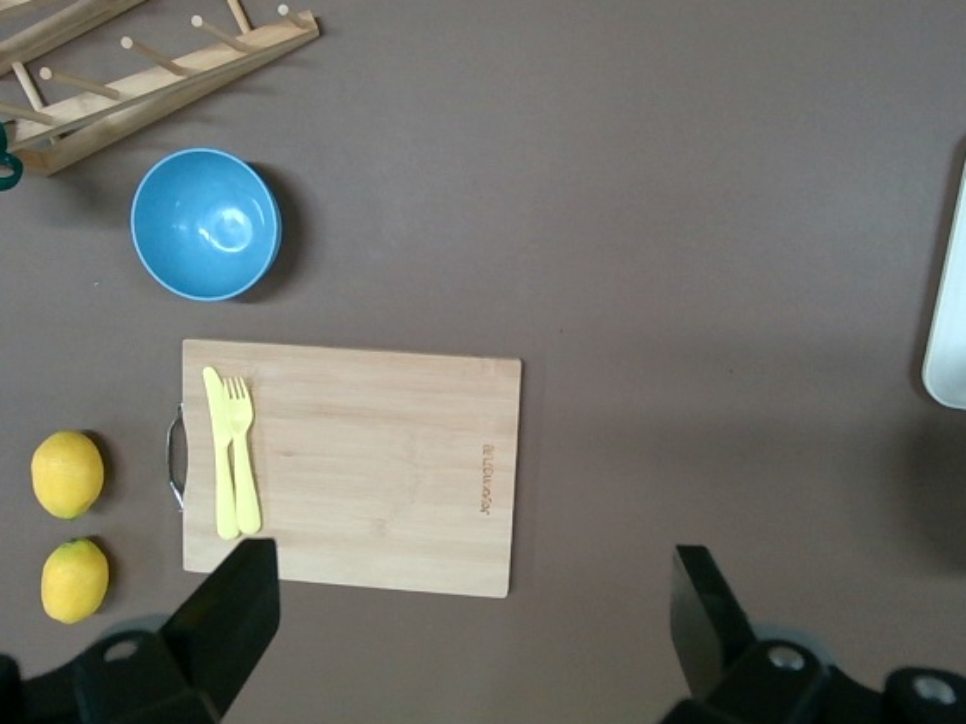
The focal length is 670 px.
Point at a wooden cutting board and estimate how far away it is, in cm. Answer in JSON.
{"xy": [383, 450], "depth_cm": 64.8}
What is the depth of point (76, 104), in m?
0.569
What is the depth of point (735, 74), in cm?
61.0
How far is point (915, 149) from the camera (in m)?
0.612
